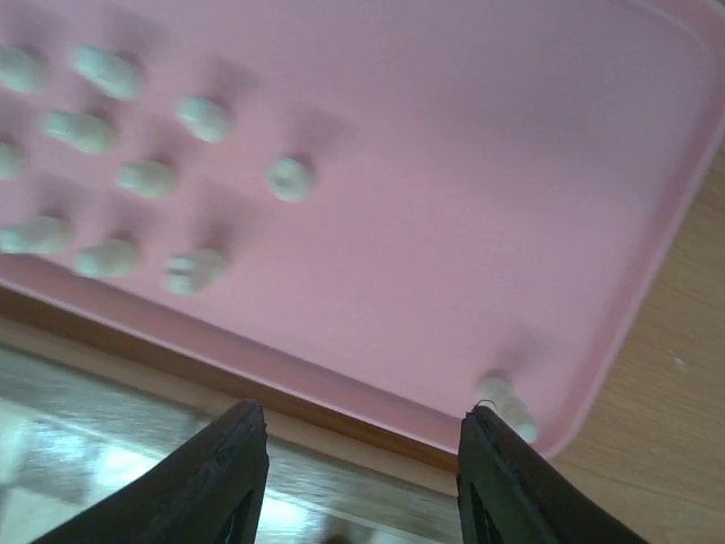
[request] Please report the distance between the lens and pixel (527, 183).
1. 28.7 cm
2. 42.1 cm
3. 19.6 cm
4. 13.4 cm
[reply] 3. 19.6 cm
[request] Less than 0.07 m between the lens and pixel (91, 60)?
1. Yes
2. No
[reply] 2. No
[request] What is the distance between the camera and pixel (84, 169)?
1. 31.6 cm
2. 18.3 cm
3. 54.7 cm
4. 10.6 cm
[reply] 2. 18.3 cm
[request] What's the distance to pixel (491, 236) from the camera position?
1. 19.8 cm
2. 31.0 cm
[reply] 1. 19.8 cm
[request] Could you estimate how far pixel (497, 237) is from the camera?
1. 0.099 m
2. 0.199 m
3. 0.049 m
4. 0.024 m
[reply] 2. 0.199 m
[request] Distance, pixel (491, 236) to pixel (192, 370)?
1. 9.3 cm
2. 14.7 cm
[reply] 2. 14.7 cm
